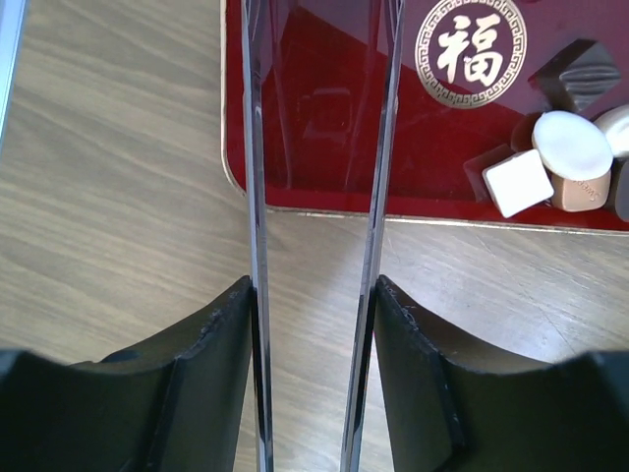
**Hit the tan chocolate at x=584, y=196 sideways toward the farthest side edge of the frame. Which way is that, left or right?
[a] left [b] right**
a

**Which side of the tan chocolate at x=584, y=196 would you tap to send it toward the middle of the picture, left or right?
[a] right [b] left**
a

